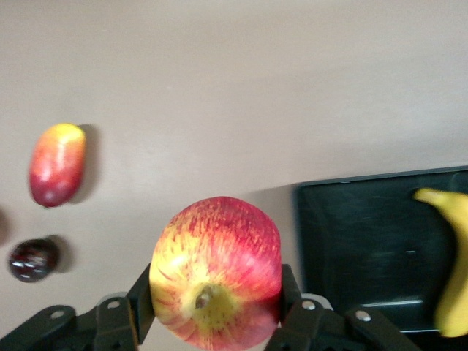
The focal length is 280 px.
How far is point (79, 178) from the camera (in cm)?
39.7
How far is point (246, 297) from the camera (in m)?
0.122
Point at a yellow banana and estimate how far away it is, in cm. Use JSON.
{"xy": [450, 316], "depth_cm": 34.7}
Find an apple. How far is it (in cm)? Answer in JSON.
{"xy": [215, 270], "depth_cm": 12.1}
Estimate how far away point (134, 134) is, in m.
0.408
